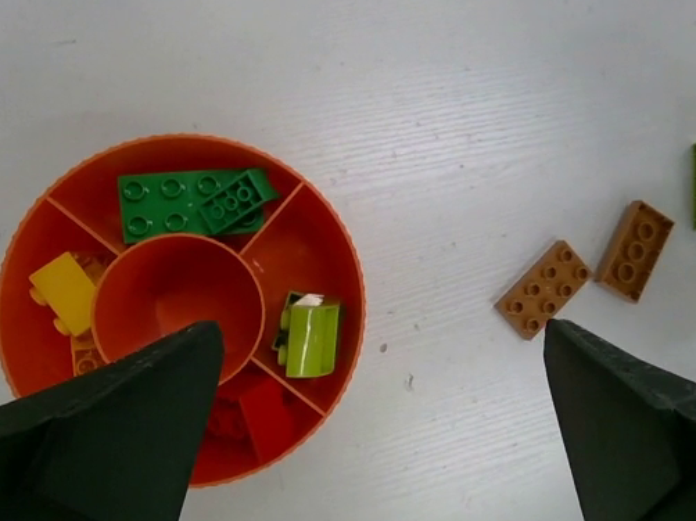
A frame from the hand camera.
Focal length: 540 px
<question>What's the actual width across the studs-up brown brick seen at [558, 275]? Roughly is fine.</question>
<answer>0.03 m</answer>
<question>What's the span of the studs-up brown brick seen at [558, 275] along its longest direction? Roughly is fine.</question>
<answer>0.06 m</answer>
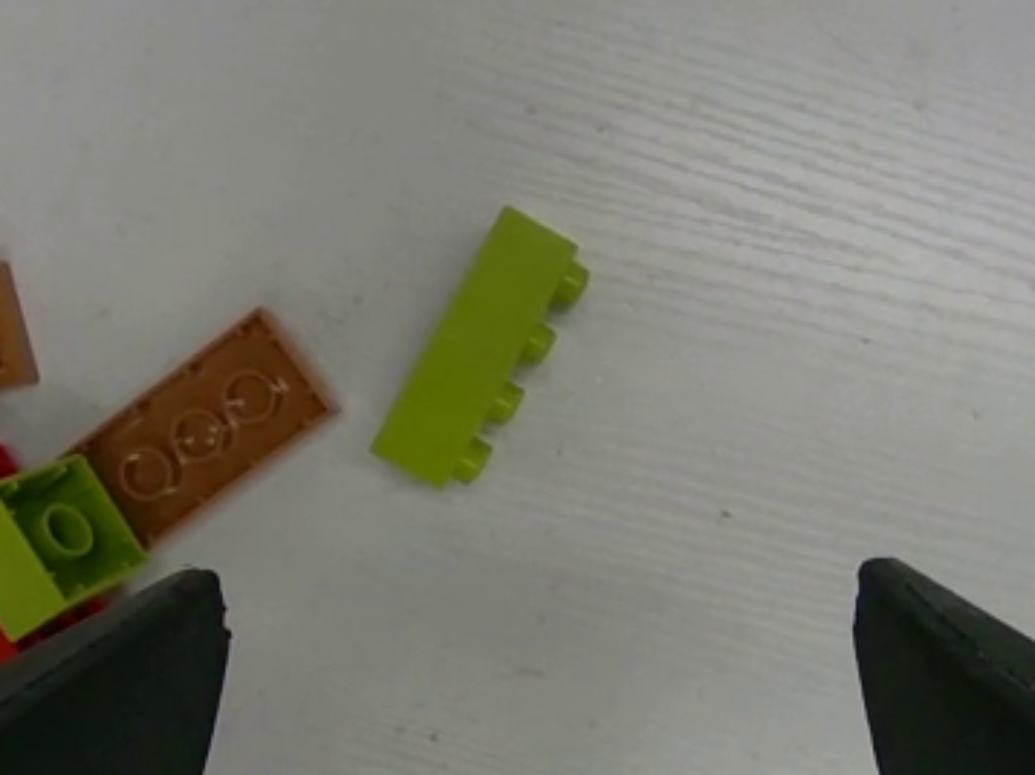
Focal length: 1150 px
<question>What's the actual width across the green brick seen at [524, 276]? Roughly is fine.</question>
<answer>0.02 m</answer>
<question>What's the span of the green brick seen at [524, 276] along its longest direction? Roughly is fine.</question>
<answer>0.06 m</answer>
